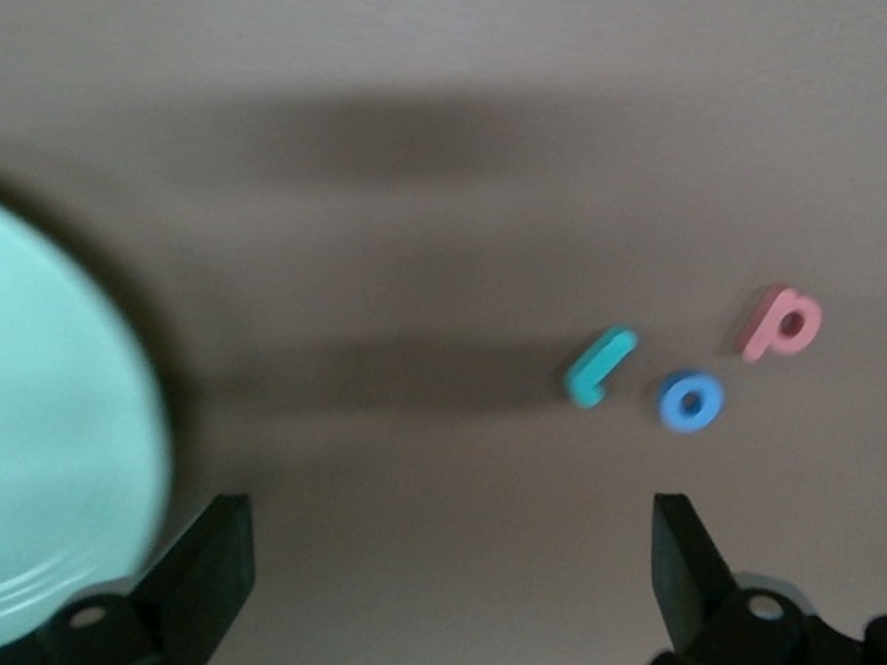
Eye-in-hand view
gripper tip distance to the green plate near column 20, row 419 = 17.1 centimetres
